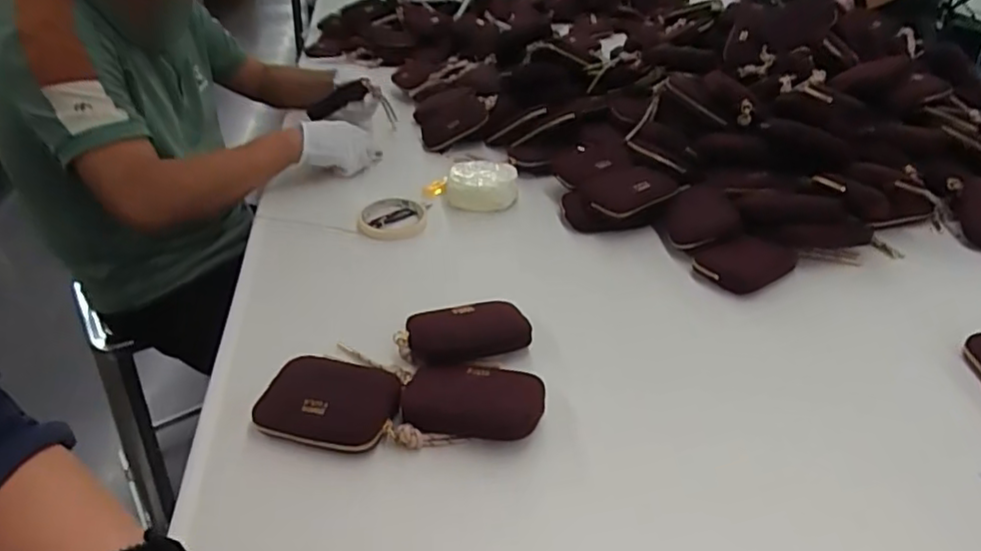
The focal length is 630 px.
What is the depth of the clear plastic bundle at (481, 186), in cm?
89.1
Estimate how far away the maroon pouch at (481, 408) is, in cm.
54.4
